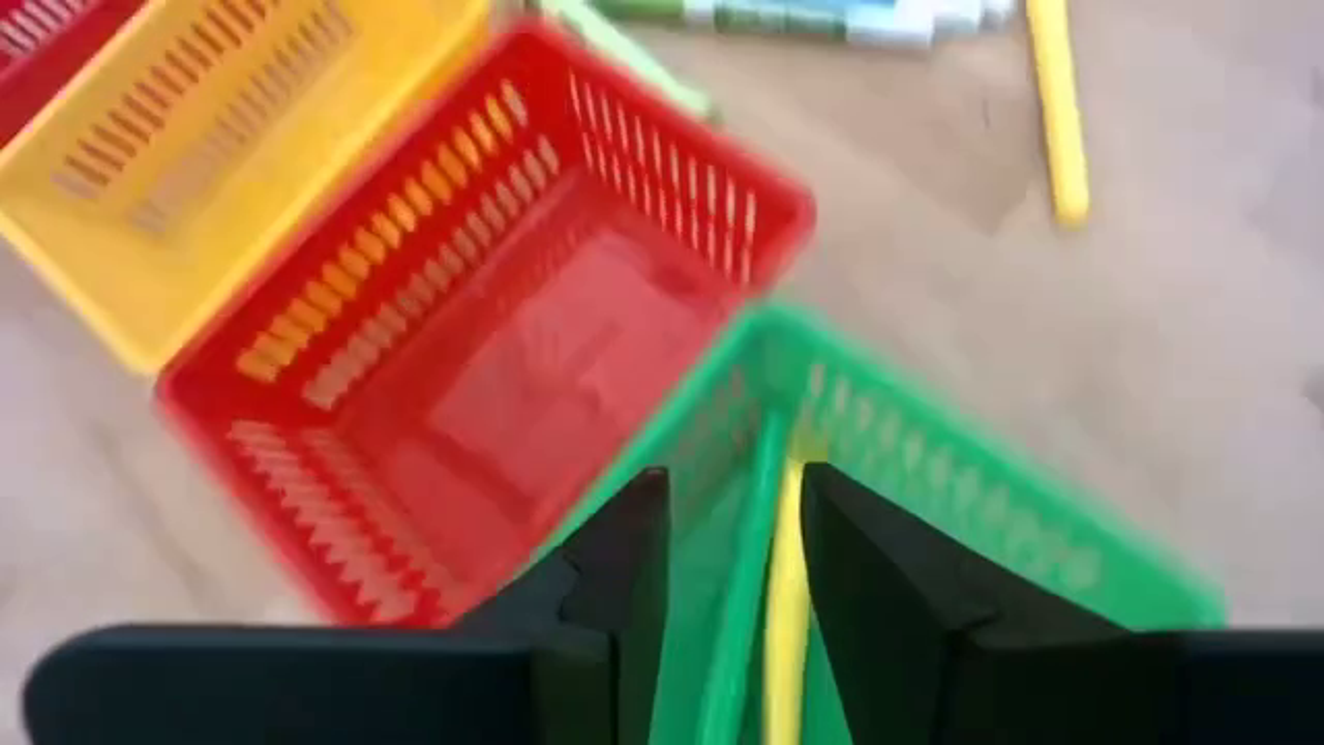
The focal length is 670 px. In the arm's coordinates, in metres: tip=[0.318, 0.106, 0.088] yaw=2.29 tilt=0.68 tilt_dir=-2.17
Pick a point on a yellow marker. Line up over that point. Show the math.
Yellow marker: at (1068, 195)
Going straight down, the gripper lands at: (765, 527)
Offset right in the image ≈ 0.097 m
Offset up in the image ≈ 0.099 m
Image right, in the arm's axes = (cos(yaw), sin(yaw)) = (cos(2.29), sin(2.29)) = (-0.659, 0.752)
Image up, in the arm's axes = (-sin(yaw), cos(yaw)) = (-0.752, -0.659)
Move = offset right × image right + offset up × image up = 0.097 × (-0.659, 0.752) + 0.099 × (-0.752, -0.659) = (-0.138, 0.008) m
New position = tip + move = (0.318, 0.106) + (-0.138, 0.008) = (0.180, 0.114) m
Length of the move = √((-0.138)² + 0.008²) = 0.138 m
Lined up already (within 0.02 m)? 0.138 ≥ 0.02, so no
